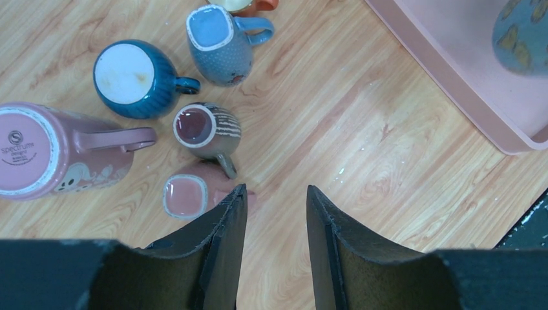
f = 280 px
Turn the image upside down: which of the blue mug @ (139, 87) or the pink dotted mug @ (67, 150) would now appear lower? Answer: the blue mug
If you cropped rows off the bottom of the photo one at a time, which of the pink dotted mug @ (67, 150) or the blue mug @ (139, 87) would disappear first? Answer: the pink dotted mug
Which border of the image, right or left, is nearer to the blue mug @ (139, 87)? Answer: left
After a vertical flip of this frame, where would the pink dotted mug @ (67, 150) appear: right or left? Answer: left
